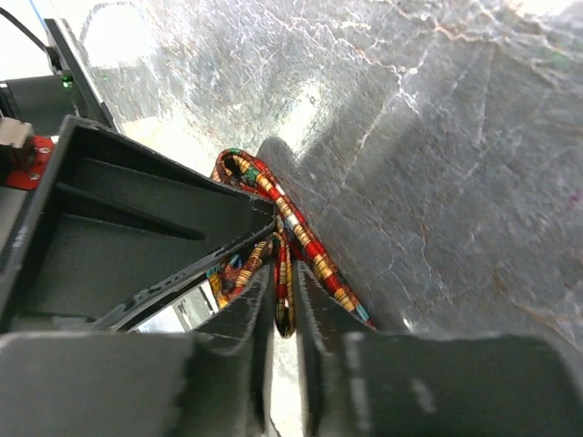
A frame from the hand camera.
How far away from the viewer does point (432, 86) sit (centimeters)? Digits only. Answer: 8
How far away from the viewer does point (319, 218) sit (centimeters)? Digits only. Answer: 14
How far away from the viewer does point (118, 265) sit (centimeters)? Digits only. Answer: 11
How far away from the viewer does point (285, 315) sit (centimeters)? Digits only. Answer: 14
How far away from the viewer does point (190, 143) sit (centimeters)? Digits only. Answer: 21
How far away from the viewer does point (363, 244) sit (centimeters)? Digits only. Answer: 12
